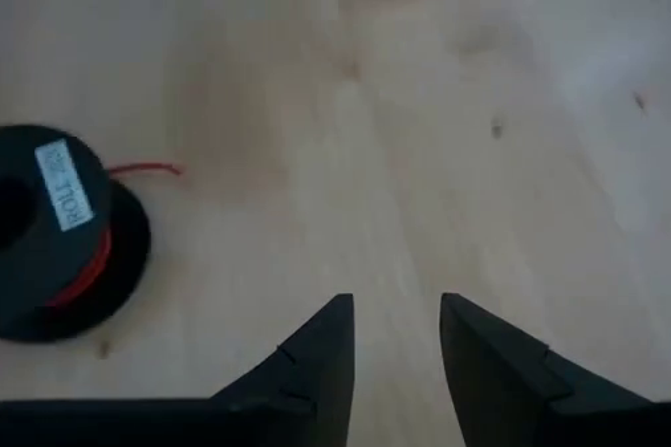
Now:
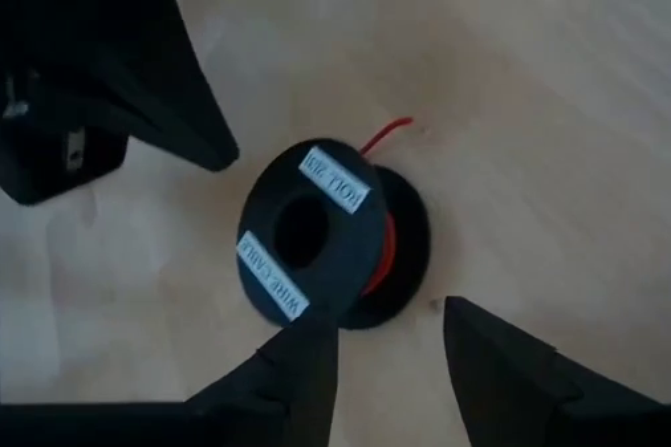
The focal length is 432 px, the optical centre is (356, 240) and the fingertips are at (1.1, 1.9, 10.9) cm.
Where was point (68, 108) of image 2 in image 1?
out of view
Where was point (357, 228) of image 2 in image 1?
[59, 247]
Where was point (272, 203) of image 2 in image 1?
out of view
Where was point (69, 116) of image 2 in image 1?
out of view
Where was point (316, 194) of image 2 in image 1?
[35, 186]
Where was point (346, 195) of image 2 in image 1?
[68, 209]
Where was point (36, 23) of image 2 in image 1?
out of view
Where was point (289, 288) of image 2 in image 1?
out of view
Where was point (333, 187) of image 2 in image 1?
[60, 193]
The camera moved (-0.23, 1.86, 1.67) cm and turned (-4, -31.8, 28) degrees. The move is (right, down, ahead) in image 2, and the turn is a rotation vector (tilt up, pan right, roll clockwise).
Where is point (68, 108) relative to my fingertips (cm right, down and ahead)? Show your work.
Match in image 1: out of view, so can't triangulate
Depth by eye ≈ 17.4 cm
Right of the camera ≈ -11.8 cm
Down from the camera ≈ -5.4 cm
Offset = (right, down, depth) − fingertips = (-11.8, -5.4, 17.4) − (1.1, 1.9, 10.9) = (-12.9, -7.3, 6.5) cm
If I closed now, would that point be between the fingertips? no
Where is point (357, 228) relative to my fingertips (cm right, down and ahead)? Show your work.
Match in image 1: (59, 247)
Lens distortion: small
With the camera's turn undone = (59, 247) rotated by (4, 31.8, -28) degrees = (352, 281)
Disparity in y = 281 − 228 = 53 px
Pixels from centre = 281 − 240 = 41 px
Depth = (focal length × move down − pixels from centre × move ahead) / disparity = (432 × 1.86 − 41 × 1.67) / 53 = (803.52 − 68.47) / 53 = 735.05 / 53 = 13.9 cm
Right of the camera = (x − centre x) × depth / focal length = (357 − 356) × 13.9 / 432 = 0.0 cm
Down from the camera = (y − centre y) × depth / focal length = (228 − 240) × 13.9 / 432 = -0.4 cm
Offset = (right, down, depth) − fingertips = (0.0, -0.4, 13.9) − (1.1, 1.9, 10.9) = (-1.1, -2.3, 3.0) cm
If I closed now, would that point be between the fingertips? no
